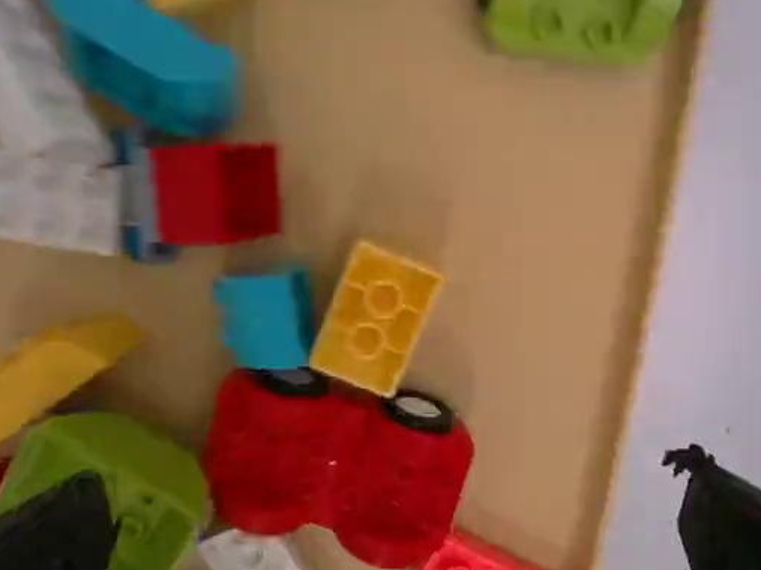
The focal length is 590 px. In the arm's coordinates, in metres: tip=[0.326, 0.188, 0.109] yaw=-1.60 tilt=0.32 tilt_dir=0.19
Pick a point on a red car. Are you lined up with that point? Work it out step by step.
Red car: pixel (339, 470)
Where the gripper would land: (418, 340)
Offset right in the image ≈ -0.029 m
Offset up in the image ≈ -0.049 m
Image right, in the arm's axes = (cos(yaw), sin(yaw)) = (cos(-1.60), sin(-1.60)) = (-0.029, -1.000)
Image up, in the arm's axes = (-sin(yaw), cos(yaw)) = (1.000, -0.029)
Move = offset right × image right + offset up × image up = -0.029 × (-0.029, -1.000) + (-0.049) × (1.000, -0.029) = (-0.048, 0.030) m
New position = tip + move = (0.326, 0.188) + (-0.048, 0.030) = (0.278, 0.218) m
Distance to move = √((-0.048)² + 0.030²) = 0.057 m
Lined up (within 0.02 m)? 0.057 ≥ 0.02, so no
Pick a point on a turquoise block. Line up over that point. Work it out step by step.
Turquoise block: pixel (266, 320)
Where the gripper would land: (418, 340)
Offset right in the image ≈ -0.052 m
Offset up in the image ≈ 0.007 m
Image right, in the arm's axes = (cos(yaw), sin(yaw)) = (cos(-1.60), sin(-1.60)) = (-0.029, -1.000)
Image up, in the arm's axes = (-sin(yaw), cos(yaw)) = (1.000, -0.029)
Move = offset right × image right + offset up × image up = -0.052 × (-0.029, -1.000) + 0.007 × (1.000, -0.029) = (0.009, 0.052) m
New position = tip + move = (0.326, 0.188) + (0.009, 0.052) = (0.335, 0.240) m
Distance to move = √(0.009² + 0.052²) = 0.053 m
Lined up to begin with (within 0.02 m)? 0.053 ≥ 0.02, so no
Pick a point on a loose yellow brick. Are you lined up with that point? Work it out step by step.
Loose yellow brick: pixel (377, 320)
Where the gripper would land: (418, 340)
Offset right in the image ≈ -0.014 m
Offset up in the image ≈ 0.008 m
Image right, in the arm's axes = (cos(yaw), sin(yaw)) = (cos(-1.60), sin(-1.60)) = (-0.029, -1.000)
Image up, in the arm's axes = (-sin(yaw), cos(yaw)) = (1.000, -0.029)
Move = offset right × image right + offset up × image up = -0.014 × (-0.029, -1.000) + 0.008 × (1.000, -0.029) = (0.008, 0.014) m
New position = tip + move = (0.326, 0.188) + (0.008, 0.014) = (0.334, 0.202) m
Distance to move = √(0.008² + 0.014²) = 0.016 m
Lined up (within 0.02 m)? 0.016 < 0.02, so yes
